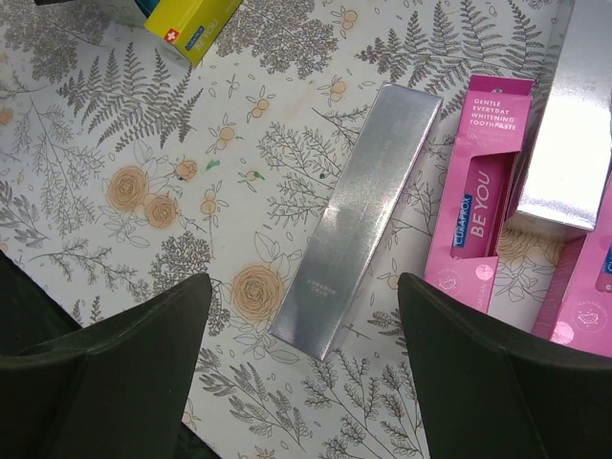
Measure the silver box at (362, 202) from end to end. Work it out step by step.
Actual span ≈ 16.5 cm
Edges: (296, 348), (413, 90)
Span in the image = √((413 - 296)² + (348 - 90)²) = 283 px
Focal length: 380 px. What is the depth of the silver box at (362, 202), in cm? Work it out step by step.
Depth = focal length × actual span / span in the image = 380 × 16.5 / 283 = 22.2 cm
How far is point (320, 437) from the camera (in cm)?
24.4
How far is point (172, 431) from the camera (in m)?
0.109
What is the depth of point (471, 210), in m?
0.217
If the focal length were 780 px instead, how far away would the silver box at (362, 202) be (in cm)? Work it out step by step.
Depth = focal length × actual span / span in the image = 780 × 16.5 / 283 = 45.5 cm
